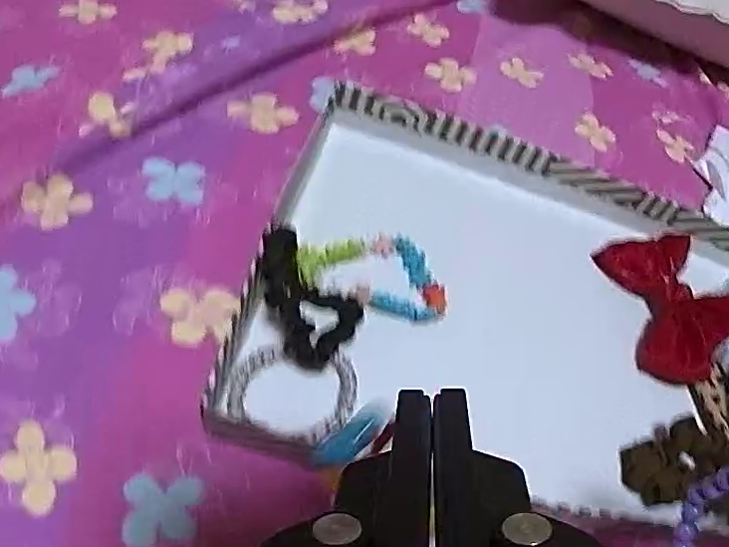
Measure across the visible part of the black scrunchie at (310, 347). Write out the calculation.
Physical span ≈ 5.8 cm
Edge pixels: (260, 260), (340, 347)
Apparent span = √((340 - 260)² + (347 - 260)²) = 118 px
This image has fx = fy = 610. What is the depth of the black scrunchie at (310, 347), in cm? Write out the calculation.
Distance = focal length × physical span / apparent span = 610 × 5.8 / 118 = 30.0 cm
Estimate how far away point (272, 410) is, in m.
0.275
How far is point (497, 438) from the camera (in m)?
0.303
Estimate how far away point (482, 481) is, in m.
0.095
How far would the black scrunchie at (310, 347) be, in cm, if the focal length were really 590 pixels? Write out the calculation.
Distance = focal length × physical span / apparent span = 590 × 5.8 / 118 = 29.0 cm
